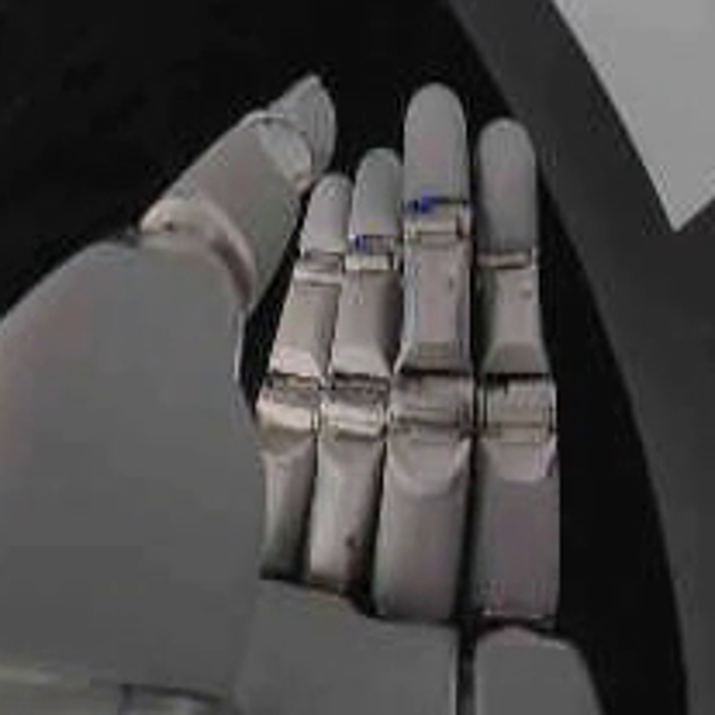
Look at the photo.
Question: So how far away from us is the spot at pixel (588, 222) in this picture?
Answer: 285 mm

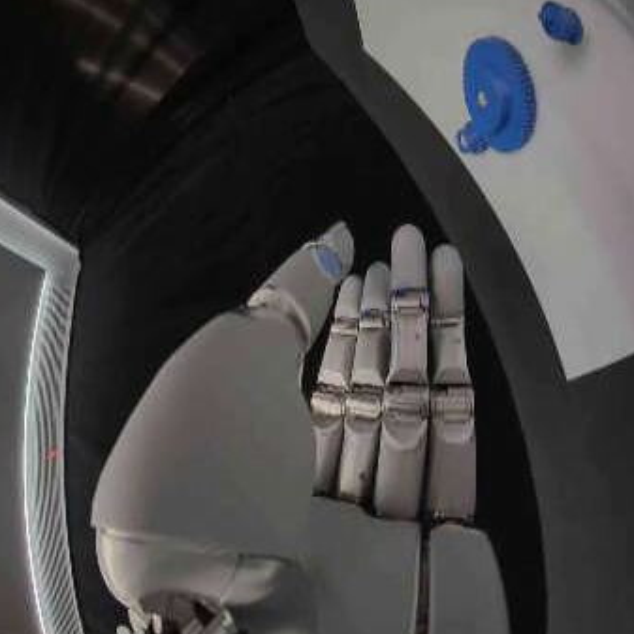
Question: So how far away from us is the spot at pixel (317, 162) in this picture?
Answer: 815 mm

